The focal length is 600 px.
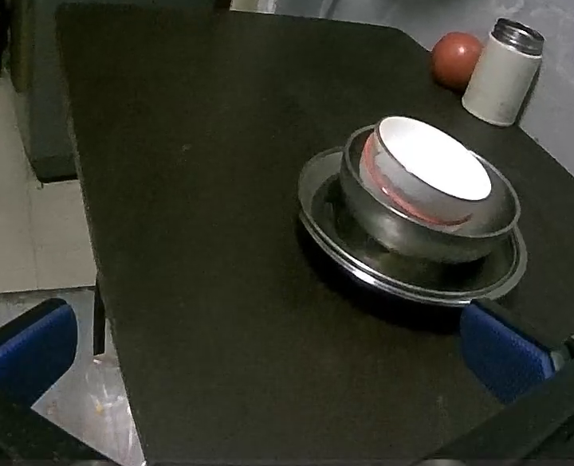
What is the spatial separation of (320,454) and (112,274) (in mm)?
157

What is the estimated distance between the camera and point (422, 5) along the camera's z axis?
790mm

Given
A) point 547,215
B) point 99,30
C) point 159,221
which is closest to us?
point 159,221

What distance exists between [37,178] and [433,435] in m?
1.449

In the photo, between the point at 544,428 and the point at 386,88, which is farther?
the point at 386,88

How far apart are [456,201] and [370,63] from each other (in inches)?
14.82

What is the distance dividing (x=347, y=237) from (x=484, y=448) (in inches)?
11.99

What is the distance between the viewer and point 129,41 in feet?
1.906

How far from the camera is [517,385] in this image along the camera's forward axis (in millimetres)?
118

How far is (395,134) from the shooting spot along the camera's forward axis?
38.5 cm

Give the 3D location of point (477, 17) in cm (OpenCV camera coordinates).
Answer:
(24.4, -26.6, 69.5)

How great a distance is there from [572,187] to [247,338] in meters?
0.410

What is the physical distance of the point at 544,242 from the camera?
0.475 m

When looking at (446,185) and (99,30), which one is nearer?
(446,185)

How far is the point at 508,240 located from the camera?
40.8 cm

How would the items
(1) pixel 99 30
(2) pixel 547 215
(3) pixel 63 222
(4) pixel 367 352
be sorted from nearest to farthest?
(4) pixel 367 352
(2) pixel 547 215
(1) pixel 99 30
(3) pixel 63 222

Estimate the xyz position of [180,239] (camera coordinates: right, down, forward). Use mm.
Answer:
(-68, 5, 378)

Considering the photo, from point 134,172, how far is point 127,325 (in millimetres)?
142

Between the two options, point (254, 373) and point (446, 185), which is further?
point (446, 185)

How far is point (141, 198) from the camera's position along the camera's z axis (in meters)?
0.399

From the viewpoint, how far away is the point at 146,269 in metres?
0.350

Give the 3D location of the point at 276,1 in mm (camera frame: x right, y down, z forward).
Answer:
(-18, -405, 999)

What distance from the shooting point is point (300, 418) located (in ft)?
0.970
